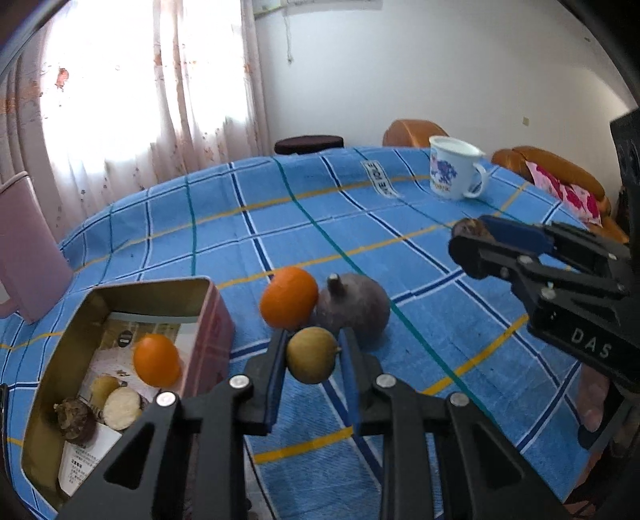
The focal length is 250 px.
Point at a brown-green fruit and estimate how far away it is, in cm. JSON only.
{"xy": [312, 351], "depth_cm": 10.3}
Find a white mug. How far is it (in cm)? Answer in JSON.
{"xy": [454, 157], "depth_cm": 31.1}
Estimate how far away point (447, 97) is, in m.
1.667
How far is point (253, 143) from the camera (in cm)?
191.7
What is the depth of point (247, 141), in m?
1.822
